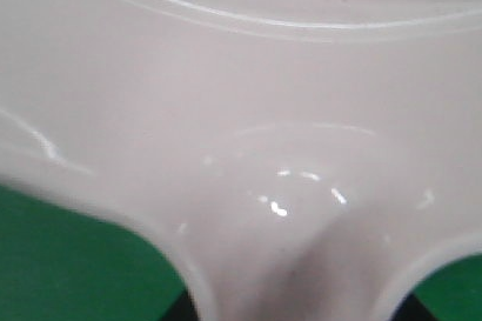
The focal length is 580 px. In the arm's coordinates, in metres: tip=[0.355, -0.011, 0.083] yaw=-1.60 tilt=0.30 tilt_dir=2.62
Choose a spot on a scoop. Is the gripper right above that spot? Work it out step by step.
Scoop: at (314, 80)
Going straight down, the gripper lands at: (295, 304)
Error right in the picture ≈ 0.000 m
Error up in the picture ≈ 0.039 m
Picture right, in the arm's axes = (cos(yaw), sin(yaw)) = (cos(-1.60), sin(-1.60)) = (-0.029, -1.000)
Picture up, in the arm's axes = (-sin(yaw), cos(yaw)) = (1.000, -0.029)
Move = error right · picture right + error up · picture up = 0.000 · (-0.029, -1.000) + 0.039 · (1.000, -0.029) = (0.039, -0.001) m
New position = tip + move = (0.355, -0.011) + (0.039, -0.001) = (0.394, -0.012) m
Length of the move = √(0.039² + (-0.001)²) = 0.039 m
Lined up (within 0.02 m)? 0.039 ≥ 0.02, so no
